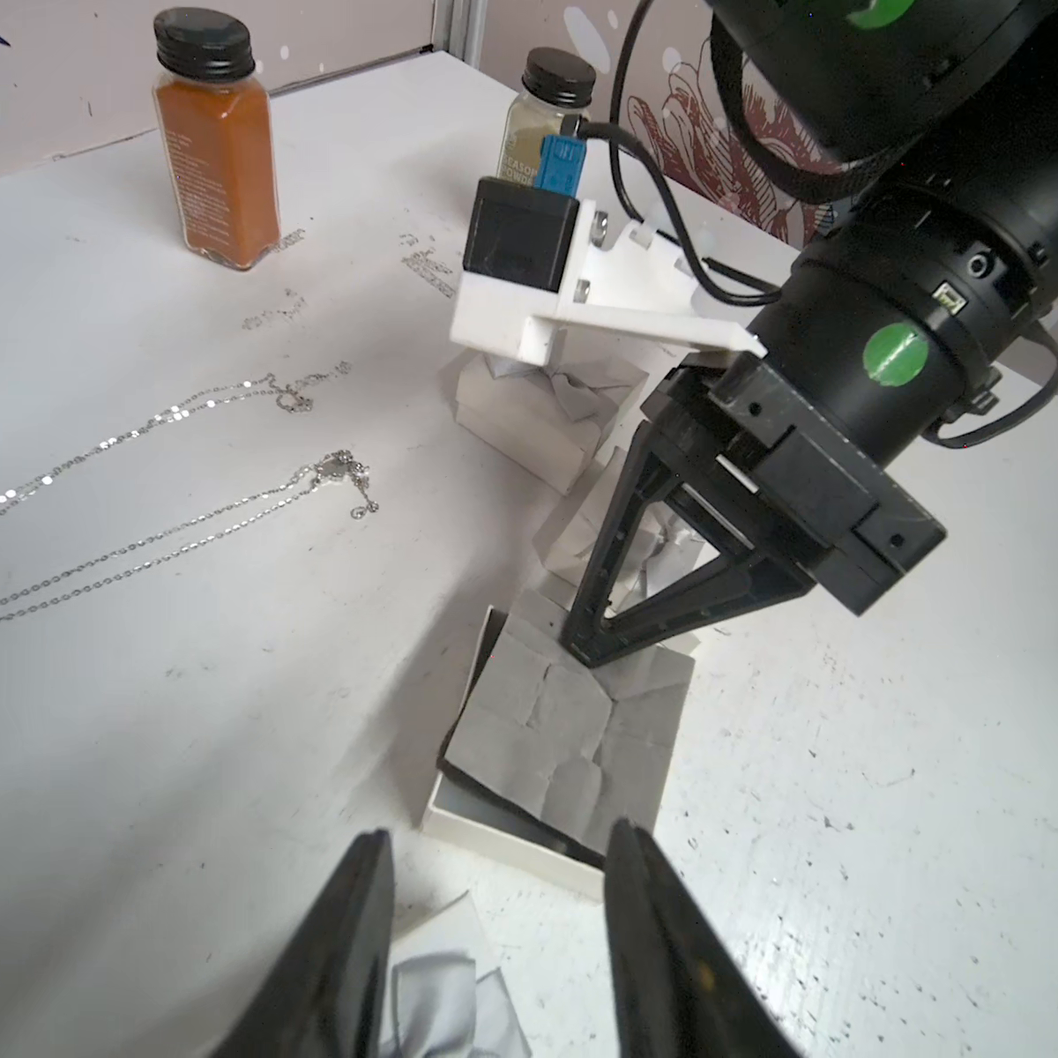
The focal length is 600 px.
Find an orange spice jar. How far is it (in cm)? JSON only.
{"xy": [217, 156], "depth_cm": 29.9}
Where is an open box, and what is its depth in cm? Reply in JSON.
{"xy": [517, 830], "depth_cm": 19.1}
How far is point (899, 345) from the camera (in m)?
0.151
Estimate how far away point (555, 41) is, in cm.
60.1
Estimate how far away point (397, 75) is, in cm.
54.4
